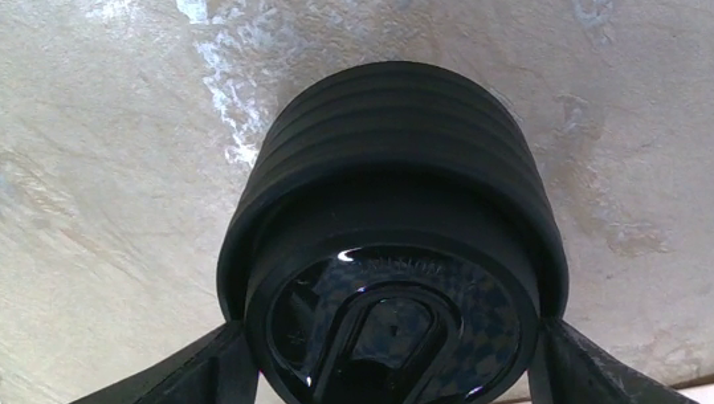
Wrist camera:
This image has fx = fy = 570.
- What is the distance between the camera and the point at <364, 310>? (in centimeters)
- It's roughly 13.0 centimeters from the lens.
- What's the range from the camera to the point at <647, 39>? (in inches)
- The point at <647, 39> sits about 6.1 inches away.
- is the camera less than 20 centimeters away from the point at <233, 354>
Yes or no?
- yes
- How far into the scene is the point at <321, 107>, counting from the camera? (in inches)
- The camera is 5.7 inches from the point at <321, 107>.
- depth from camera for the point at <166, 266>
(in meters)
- I'd estimate 0.207 meters.
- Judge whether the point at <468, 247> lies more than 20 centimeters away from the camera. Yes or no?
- no
